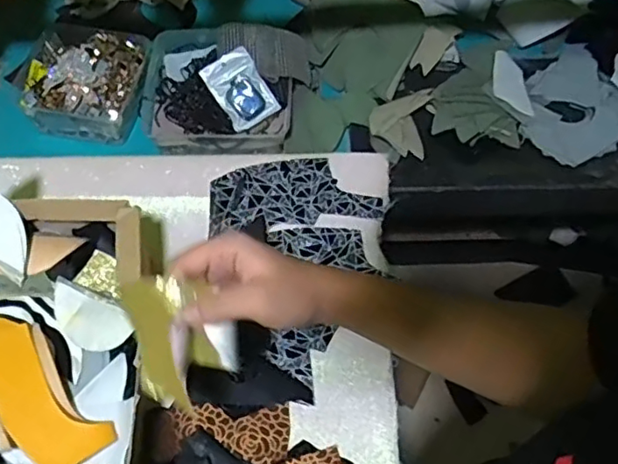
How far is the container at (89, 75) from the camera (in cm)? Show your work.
Edge pixels: (13, 79), (138, 98)
True size ≈ 18.0 cm
Size in pixels = √((138 − 13)² + (98 − 79)²) = 126 px
Focal length ≈ 600 px
Depth = focal length × true size ÷ size in pixels = 600 × 18.0 ÷ 126 = 85.7 cm
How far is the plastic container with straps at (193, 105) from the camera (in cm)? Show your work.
Edge pixels: (144, 80), (308, 80)
True size ≈ 22.9 cm
Size in pixels = 308 − 144 = 164 px
Depth = focal length × true size ÷ size in pixels = 600 × 22.9 ÷ 164 = 83.8 cm
